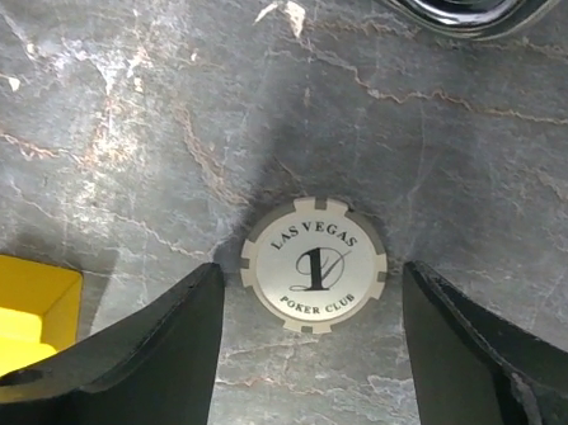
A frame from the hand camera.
The distance from the fingertips to the yellow block at pixel (x=12, y=303) is 3.0 in.
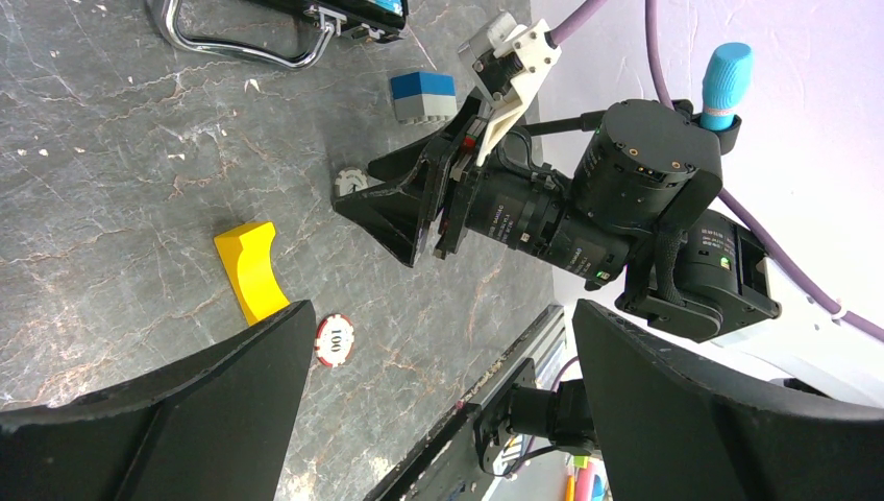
The distance from the fingertips to the yellow curved block at pixel (x=244, y=244) is 6.3 in.
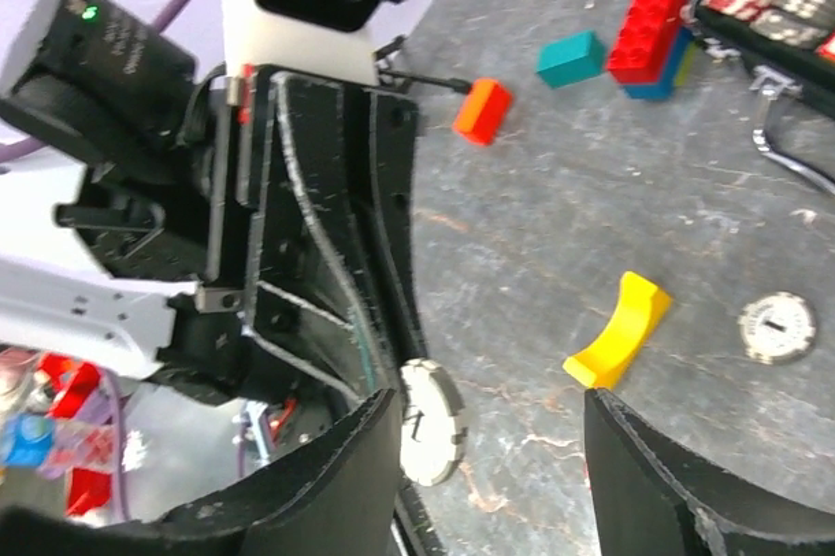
The distance from the fingertips to the orange block at pixel (x=490, y=99) is 16.9 in.
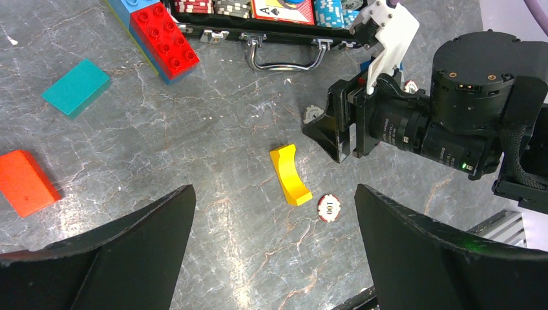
The distance from the fingertips to the orange block at pixel (x=27, y=188) is 8.6 in.
